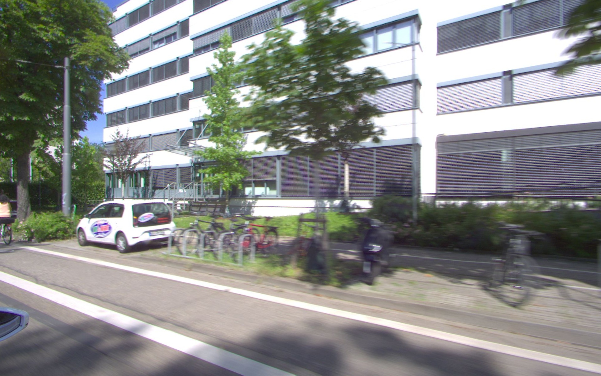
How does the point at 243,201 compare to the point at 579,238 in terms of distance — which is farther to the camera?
the point at 243,201

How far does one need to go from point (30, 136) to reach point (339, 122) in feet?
55.5

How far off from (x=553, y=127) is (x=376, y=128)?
7.70 meters

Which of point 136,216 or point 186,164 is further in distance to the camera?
point 186,164

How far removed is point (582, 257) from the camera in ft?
23.9

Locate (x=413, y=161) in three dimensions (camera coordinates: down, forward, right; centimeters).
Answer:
(-169, 1670, 610)

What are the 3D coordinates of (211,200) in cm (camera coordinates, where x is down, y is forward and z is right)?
(45, 2096, -609)

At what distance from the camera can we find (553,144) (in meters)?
13.7

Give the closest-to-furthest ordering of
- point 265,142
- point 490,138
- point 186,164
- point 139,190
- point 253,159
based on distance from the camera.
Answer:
point 265,142, point 490,138, point 253,159, point 186,164, point 139,190

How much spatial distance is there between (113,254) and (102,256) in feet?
1.14

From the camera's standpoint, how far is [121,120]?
32289mm

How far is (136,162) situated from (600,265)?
29.7 metres

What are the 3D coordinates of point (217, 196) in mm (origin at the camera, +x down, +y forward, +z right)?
(217, 22498, -6088)

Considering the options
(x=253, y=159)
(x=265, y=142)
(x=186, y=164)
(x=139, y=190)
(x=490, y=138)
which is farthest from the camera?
(x=139, y=190)

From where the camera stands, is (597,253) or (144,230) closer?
(597,253)

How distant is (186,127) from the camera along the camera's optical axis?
87.7 feet

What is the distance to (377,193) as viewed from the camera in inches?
642

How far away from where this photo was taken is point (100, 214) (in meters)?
9.63

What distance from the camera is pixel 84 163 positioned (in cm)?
2976

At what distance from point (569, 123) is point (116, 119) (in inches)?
1471

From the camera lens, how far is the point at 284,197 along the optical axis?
1919cm

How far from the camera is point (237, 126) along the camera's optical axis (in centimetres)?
693

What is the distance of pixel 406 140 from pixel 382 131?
1358mm
